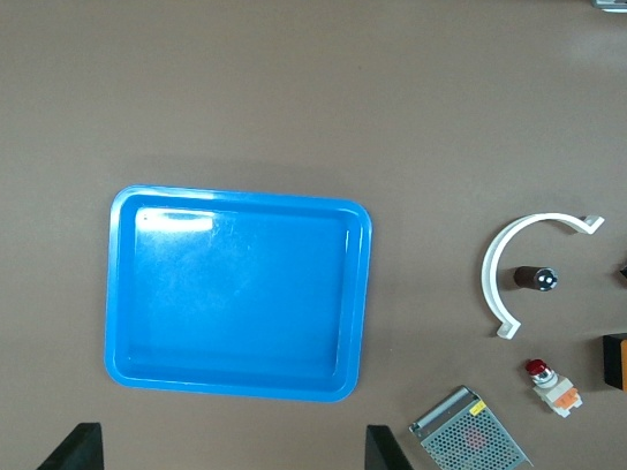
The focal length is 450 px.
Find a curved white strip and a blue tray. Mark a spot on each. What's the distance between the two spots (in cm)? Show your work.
Curved white strip: at (587, 226), depth ≈ 57.4 cm
Blue tray: at (236, 289), depth ≈ 60.7 cm
Gap in the image plane ≈ 46.3 cm
Depth gap = 60.7 - 57.4 = 3.3 cm
Total distance = √(gap in the image plane² + depth gap²) = √(46.3² + 3.3²) = 46.4 cm
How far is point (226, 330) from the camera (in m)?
0.61
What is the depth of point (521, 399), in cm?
62.3
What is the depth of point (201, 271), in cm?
60.4
